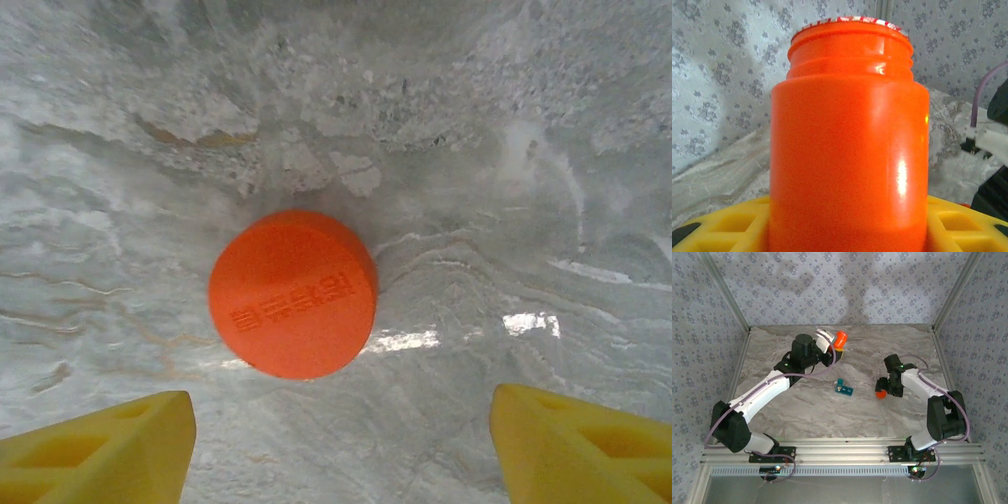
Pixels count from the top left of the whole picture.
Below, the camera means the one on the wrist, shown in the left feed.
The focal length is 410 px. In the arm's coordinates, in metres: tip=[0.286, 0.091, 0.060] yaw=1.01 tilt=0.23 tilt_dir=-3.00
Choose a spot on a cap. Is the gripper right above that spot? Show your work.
Cap: at (292, 293)
Spot straight below the gripper: (356, 345)
Error right in the picture ~ -0.019 m
Error up in the picture ~ 0.017 m
Picture right, in the arm's axes = (cos(yaw), sin(yaw)) = (cos(1.01), sin(1.01)) = (0.532, 0.847)
Picture up, in the arm's axes = (-sin(yaw), cos(yaw)) = (-0.847, 0.532)
Move = error right * picture right + error up * picture up = -0.019 * (0.532, 0.847) + 0.017 * (-0.847, 0.532) = (-0.025, -0.007) m
Target = tip + move = (0.286, 0.091) + (-0.025, -0.007) = (0.261, 0.084) m
Length of the move = sqrt((-0.025)**2 + (-0.007)**2) = 0.026 m
Lined up (within 0.02 m)? 0.026 >= 0.02, so no
